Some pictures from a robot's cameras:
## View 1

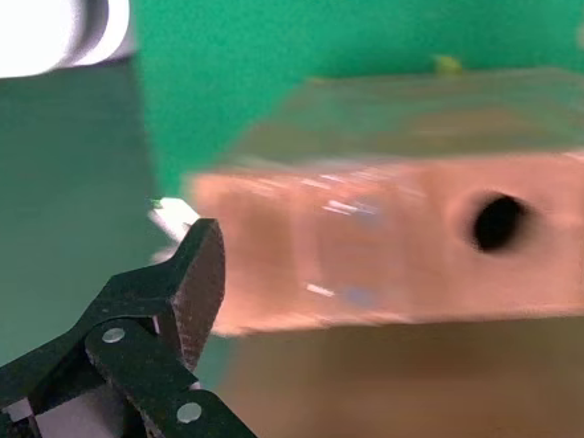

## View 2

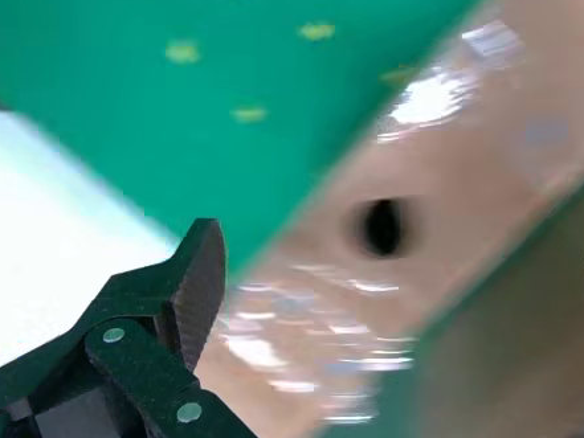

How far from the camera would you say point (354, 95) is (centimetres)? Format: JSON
{"value_cm": 36.6}
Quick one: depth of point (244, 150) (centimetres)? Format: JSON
{"value_cm": 40.4}
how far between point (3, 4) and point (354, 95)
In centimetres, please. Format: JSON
{"value_cm": 24.8}
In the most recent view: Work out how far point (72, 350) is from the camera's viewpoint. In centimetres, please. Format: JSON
{"value_cm": 10.4}
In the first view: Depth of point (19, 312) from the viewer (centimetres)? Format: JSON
{"value_cm": 49.3}
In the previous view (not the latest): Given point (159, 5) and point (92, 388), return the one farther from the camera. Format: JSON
{"value": "point (159, 5)"}
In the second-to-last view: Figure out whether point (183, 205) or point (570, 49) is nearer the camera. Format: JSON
{"value": "point (570, 49)"}
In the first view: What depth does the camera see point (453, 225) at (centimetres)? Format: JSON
{"value_cm": 15.6}
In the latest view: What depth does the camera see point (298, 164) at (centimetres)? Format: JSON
{"value_cm": 39.6}
